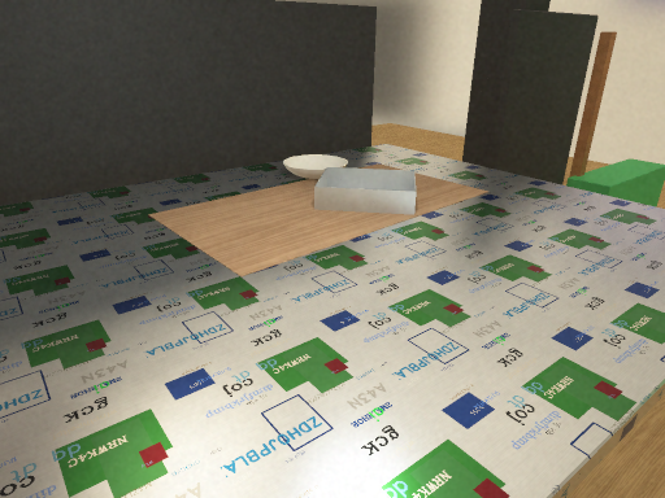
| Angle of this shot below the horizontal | 24 degrees |
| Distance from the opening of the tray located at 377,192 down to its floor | 0.046m |
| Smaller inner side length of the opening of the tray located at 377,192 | 0.160m |
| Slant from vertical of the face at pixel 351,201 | 0 degrees |
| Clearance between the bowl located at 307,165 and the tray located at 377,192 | 0.027m |
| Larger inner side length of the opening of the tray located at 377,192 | 0.197m |
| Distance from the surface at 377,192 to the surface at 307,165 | 0.373m |
